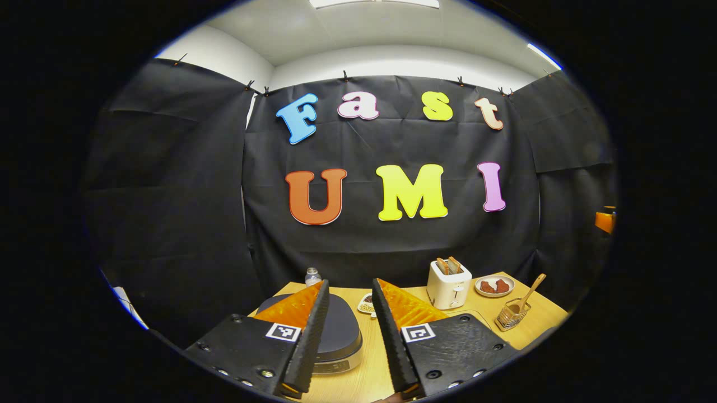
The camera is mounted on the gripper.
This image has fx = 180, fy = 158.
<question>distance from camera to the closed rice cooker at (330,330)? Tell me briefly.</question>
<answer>Somewhere near 260mm.</answer>
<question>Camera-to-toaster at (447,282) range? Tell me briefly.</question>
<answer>Roughly 471mm.</answer>
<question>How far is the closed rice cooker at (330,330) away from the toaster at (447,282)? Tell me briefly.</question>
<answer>402mm or so.</answer>
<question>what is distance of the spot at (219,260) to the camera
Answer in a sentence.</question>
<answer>It's 636mm away.</answer>
